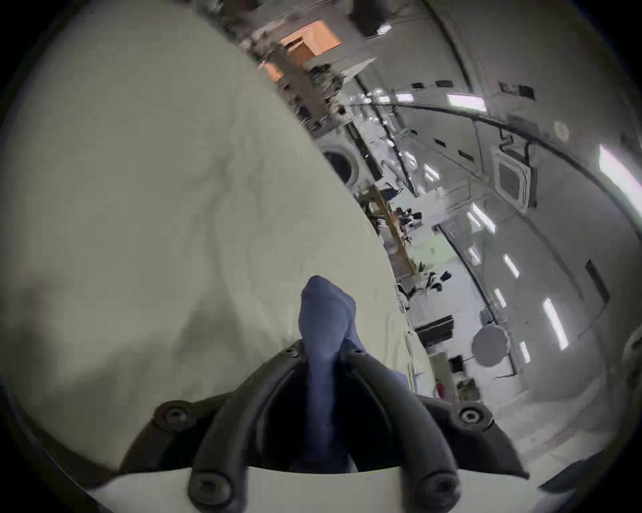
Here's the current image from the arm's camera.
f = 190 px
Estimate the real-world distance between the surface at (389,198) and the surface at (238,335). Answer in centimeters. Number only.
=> 243.3
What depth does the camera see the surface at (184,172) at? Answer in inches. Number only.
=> 6.4
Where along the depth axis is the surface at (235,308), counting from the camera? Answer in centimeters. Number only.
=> 17.0
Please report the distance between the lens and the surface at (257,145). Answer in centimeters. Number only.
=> 35.5
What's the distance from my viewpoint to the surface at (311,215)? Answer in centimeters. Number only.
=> 45.5
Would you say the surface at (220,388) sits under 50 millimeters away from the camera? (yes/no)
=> No
